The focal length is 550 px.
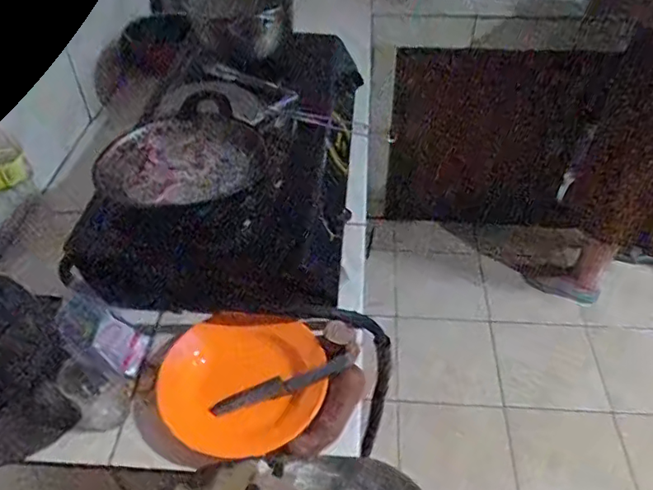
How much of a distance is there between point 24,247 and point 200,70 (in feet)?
1.53

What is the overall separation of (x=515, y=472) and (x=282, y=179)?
3.605 ft

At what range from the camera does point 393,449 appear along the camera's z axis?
1.54 metres

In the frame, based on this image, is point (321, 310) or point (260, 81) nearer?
point (321, 310)

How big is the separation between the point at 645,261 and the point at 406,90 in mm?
903

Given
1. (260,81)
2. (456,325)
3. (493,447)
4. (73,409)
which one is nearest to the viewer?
(73,409)

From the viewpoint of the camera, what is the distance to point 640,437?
1524 millimetres

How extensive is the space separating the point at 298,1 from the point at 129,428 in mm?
1754

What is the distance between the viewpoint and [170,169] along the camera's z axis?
809 millimetres

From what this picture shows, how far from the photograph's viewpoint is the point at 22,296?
0.67 metres

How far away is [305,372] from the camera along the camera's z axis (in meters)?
0.72

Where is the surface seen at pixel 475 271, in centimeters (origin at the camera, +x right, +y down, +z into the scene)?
(49.0, 8.8, 182.3)

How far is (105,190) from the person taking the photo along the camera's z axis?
0.76 m

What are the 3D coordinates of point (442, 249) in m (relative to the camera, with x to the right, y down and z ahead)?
(0.379, 0.015, 1.810)

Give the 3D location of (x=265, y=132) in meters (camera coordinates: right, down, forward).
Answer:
(-0.096, -0.176, 0.867)

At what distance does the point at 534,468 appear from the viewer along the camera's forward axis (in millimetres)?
1466

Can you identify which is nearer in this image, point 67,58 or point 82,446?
point 82,446

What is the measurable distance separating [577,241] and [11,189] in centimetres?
151.6

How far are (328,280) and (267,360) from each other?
0.14 metres

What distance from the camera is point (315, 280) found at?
31.08 inches

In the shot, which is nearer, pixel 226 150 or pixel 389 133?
pixel 226 150

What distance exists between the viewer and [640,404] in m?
1.66

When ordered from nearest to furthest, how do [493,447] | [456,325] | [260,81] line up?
[260,81] < [493,447] < [456,325]
